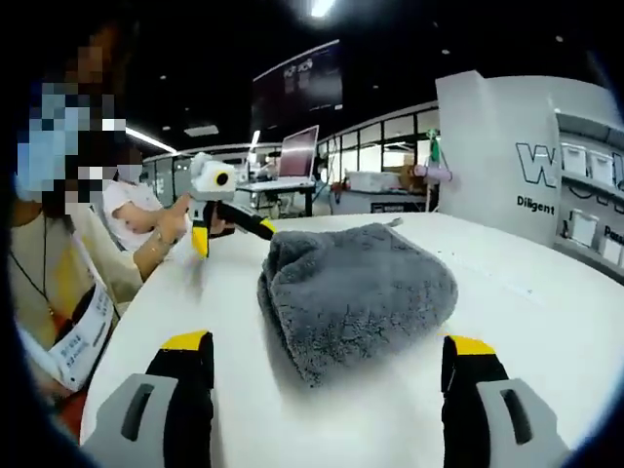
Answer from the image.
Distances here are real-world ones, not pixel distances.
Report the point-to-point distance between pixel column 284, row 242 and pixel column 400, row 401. About 0.17 metres
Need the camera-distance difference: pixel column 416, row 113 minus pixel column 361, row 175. About 0.79 metres
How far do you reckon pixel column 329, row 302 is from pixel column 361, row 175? About 2.41 metres
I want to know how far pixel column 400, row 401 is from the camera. About 0.11 metres
